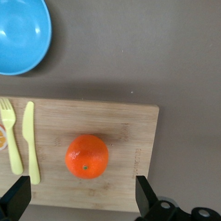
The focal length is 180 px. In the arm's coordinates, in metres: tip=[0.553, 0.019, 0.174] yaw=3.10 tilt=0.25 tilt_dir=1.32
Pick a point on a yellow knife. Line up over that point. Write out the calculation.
Yellow knife: pixel (31, 142)
Spot straight below the gripper: (93, 116)
Error right in the picture: about -0.119 m
Error up in the picture: about -0.049 m
Picture right, in the arm's axes = (cos(yaw), sin(yaw)) = (cos(3.10), sin(3.10)) = (-0.999, 0.042)
Picture up, in the arm's axes = (-sin(yaw), cos(yaw)) = (-0.042, -0.999)
Move = error right * picture right + error up * picture up = -0.119 * (-0.999, 0.042) + (-0.049) * (-0.042, -0.999) = (0.121, 0.044) m
Goal = tip + move = (0.553, 0.019) + (0.121, 0.044) = (0.674, 0.063) m
Length of the move = sqrt(0.121^2 + 0.044^2) = 0.129 m
Lined up to begin with (within 0.02 m)? 0.129 >= 0.02, so no
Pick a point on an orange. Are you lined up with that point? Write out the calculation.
Orange: pixel (86, 156)
Spot straight below the gripper: (93, 116)
Error right in the picture: about -0.009 m
Error up in the picture: about -0.045 m
Picture right, in the arm's axes = (cos(yaw), sin(yaw)) = (cos(3.10), sin(3.10)) = (-0.999, 0.042)
Picture up, in the arm's axes = (-sin(yaw), cos(yaw)) = (-0.042, -0.999)
Move = error right * picture right + error up * picture up = -0.009 * (-0.999, 0.042) + (-0.045) * (-0.042, -0.999) = (0.011, 0.045) m
Goal = tip + move = (0.553, 0.019) + (0.011, 0.045) = (0.564, 0.064) m
Length of the move = sqrt(0.011^2 + 0.045^2) = 0.046 m
Lined up (within 0.02 m)? 0.046 >= 0.02, so no
